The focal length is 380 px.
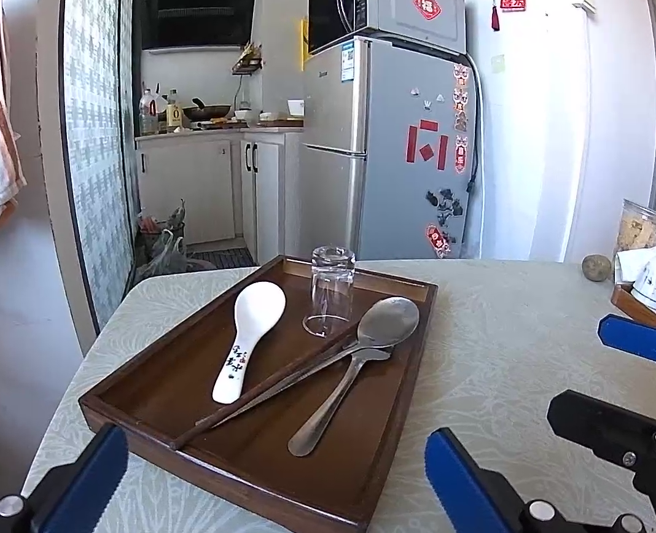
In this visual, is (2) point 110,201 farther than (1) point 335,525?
Yes

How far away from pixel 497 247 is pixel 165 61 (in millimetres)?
2268

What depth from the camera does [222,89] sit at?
7.510 feet

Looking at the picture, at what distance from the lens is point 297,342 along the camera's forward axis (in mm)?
295

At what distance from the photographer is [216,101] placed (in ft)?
7.544

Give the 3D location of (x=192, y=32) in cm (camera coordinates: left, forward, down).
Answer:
(81.4, 205.2, -160.4)

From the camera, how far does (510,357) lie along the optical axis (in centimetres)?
31.4

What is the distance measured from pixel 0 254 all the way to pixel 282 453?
2.063ft

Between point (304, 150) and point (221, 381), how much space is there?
1.120 metres

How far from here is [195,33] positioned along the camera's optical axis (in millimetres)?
2063

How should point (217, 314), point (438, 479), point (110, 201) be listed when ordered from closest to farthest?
point (438, 479)
point (217, 314)
point (110, 201)

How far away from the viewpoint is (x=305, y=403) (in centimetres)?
22.9

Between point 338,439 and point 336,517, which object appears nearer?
point 336,517

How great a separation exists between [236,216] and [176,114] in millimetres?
731

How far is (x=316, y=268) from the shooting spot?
0.966 ft

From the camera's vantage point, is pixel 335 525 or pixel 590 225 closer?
pixel 335 525

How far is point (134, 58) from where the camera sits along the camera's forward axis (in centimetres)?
198.0

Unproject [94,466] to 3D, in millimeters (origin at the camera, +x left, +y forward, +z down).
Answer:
(57, 71, 49)

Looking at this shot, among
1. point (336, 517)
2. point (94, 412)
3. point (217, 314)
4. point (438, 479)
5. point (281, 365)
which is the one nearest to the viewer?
point (438, 479)

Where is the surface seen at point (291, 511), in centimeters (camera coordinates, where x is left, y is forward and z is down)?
(1.3, 14.2, 10.8)

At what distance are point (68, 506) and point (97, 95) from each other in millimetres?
1358

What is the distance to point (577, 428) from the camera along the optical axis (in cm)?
10.8

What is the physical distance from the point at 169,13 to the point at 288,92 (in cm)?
106.1
